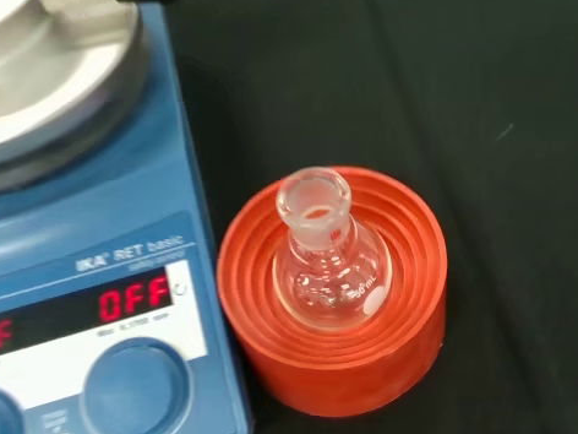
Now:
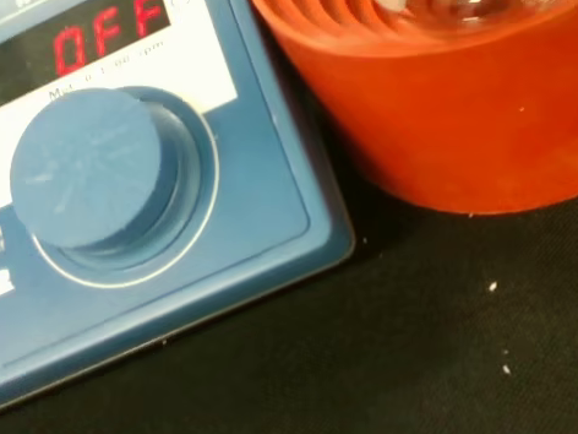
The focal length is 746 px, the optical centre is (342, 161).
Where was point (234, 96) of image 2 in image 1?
[205, 353]
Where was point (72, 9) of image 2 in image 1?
[113, 280]
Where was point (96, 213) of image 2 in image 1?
[135, 421]
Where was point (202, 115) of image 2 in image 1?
[187, 362]
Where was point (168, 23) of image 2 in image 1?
[171, 303]
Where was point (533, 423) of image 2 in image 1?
out of view
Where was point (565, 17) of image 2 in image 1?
[368, 364]
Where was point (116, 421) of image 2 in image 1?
out of view
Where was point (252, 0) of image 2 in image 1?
[219, 298]
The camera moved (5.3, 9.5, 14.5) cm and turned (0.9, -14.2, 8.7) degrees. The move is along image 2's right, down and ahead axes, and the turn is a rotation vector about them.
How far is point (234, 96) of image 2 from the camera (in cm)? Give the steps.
In image 1: (205, 353)
Lens distortion: small
Without the rotation = (205, 353) rotated by (-0.9, 14.2, -8.7) degrees = (422, 368)
Shift in y = 368 - 96 = 272 px
Pixels from centre = 368 - 161 = 207 px
Depth = (focal length * move down - pixels from centre * move ahead) / shift = (746 * 9.5 - 207 * 14.5) / 272 = (7087 - 3001.5) / 272 = 4085.5 / 272 = 15.0 cm
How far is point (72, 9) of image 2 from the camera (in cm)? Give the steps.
In image 1: (113, 280)
Lens distortion: small
Without the rotation = (113, 280) rotated by (-0.9, 14.2, -8.7) degrees = (324, 305)
Shift in y = 305 - 9 = 296 px
Pixels from centre = 305 - 161 = 144 px
Depth = (focal length * move down - pixels from centre * move ahead) / shift = (746 * 9.5 - 144 * 14.5) / 296 = (7087 - 2088) / 296 = 4999 / 296 = 16.9 cm
